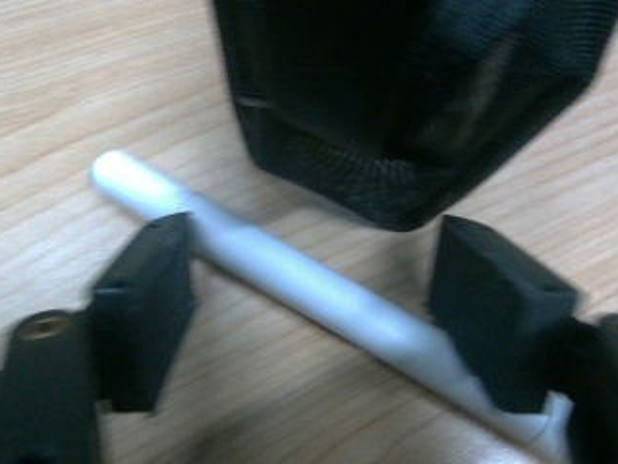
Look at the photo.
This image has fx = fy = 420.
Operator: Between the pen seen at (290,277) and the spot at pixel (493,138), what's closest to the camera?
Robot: spot at pixel (493,138)
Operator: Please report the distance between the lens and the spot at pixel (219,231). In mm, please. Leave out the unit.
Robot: 91
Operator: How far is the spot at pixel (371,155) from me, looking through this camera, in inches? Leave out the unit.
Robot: 2.7
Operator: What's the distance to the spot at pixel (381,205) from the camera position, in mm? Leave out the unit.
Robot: 105
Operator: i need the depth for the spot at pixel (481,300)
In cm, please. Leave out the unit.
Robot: 7.7
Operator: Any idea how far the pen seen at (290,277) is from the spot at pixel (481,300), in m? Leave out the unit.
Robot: 0.042
